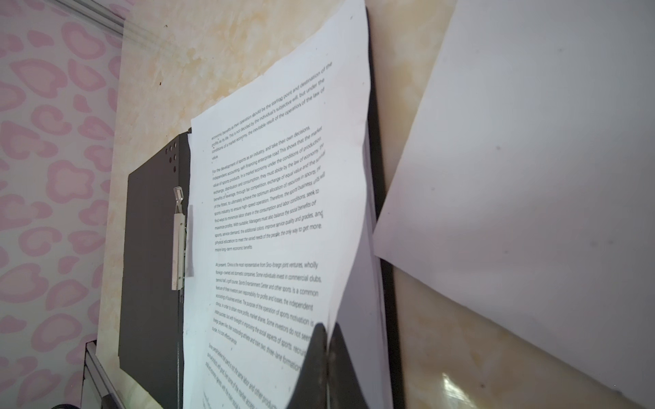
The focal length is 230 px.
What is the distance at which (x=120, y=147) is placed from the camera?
47.8 cm

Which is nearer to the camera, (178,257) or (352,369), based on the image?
(352,369)

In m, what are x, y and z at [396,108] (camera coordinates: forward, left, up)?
(0.124, -0.038, 0.049)

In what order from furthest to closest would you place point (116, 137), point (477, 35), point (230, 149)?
1. point (116, 137)
2. point (230, 149)
3. point (477, 35)

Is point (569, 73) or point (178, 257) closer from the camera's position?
point (569, 73)

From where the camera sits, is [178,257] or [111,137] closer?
[178,257]

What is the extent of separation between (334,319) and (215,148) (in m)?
0.195

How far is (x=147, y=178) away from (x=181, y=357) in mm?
251

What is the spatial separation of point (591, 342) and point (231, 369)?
0.218m

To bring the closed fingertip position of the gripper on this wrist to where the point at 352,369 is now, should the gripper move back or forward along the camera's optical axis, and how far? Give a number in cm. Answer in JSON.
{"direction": "back", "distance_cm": 2.6}

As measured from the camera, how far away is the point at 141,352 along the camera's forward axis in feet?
1.052

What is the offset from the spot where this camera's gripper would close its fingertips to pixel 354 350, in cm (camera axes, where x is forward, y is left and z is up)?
(2.2, -1.6, -1.8)

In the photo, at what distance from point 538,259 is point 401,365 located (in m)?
0.075

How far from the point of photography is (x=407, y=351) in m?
0.112

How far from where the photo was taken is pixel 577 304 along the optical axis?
0.079 meters

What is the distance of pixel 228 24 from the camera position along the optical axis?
0.242 m

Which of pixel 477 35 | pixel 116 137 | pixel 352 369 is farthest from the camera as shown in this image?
pixel 116 137

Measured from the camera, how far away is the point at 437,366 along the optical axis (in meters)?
0.104

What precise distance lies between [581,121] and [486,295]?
0.069m

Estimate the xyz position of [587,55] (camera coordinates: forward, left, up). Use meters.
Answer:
(0.082, -0.094, 0.050)

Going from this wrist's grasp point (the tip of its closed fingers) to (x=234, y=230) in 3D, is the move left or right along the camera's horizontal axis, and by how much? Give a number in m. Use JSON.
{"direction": "left", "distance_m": 0.079}

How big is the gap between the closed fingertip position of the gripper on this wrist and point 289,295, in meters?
0.064

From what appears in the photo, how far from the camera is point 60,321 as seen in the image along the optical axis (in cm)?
50.8

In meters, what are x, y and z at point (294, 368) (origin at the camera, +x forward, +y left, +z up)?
(0.147, 0.020, -0.098)

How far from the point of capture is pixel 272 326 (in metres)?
0.161

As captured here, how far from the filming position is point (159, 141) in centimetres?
34.2

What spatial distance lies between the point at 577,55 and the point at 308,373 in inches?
5.46
